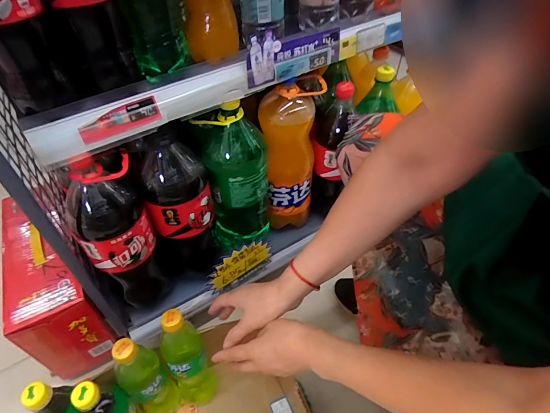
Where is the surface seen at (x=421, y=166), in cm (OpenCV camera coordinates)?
(14.1, -3.9, 34.8)

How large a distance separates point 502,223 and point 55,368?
2.418ft

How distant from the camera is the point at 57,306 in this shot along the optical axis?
52.6 centimetres

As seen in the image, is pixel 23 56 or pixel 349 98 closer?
pixel 23 56

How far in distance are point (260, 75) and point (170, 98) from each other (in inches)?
5.52

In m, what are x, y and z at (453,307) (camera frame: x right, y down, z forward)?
(0.249, 0.142, 0.511)

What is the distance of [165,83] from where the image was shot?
0.432 metres

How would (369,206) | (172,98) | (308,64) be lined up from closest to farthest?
1. (369,206)
2. (172,98)
3. (308,64)

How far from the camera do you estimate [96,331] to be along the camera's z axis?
59.7cm

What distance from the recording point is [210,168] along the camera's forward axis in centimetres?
55.6

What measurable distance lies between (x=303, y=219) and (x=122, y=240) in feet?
1.297

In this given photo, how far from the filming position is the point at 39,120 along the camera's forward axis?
37.8 centimetres

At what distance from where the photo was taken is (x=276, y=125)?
1.884 ft

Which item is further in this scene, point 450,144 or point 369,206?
point 369,206

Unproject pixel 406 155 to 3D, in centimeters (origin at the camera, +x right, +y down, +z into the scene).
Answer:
(12.7, -5.0, 35.0)

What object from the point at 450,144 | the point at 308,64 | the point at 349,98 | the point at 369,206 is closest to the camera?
the point at 450,144

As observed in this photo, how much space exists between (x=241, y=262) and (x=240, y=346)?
222 millimetres

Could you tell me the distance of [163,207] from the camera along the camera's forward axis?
49.9 cm

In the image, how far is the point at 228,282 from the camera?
670 mm

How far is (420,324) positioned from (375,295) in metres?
0.080

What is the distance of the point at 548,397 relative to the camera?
0.226m

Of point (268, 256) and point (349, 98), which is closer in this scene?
point (349, 98)

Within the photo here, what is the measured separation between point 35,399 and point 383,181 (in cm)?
48.6
